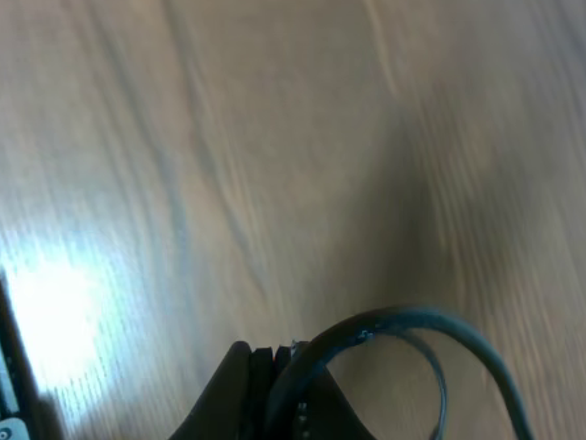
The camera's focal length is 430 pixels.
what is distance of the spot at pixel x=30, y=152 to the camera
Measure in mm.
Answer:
343 millimeters
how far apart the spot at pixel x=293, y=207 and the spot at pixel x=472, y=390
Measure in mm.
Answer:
250 millimeters
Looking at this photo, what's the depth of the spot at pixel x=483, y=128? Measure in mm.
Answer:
449 millimeters
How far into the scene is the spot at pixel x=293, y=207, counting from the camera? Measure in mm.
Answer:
393 millimeters
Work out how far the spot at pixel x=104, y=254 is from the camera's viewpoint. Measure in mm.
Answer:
352 millimeters
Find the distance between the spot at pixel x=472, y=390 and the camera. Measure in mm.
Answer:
423 millimeters
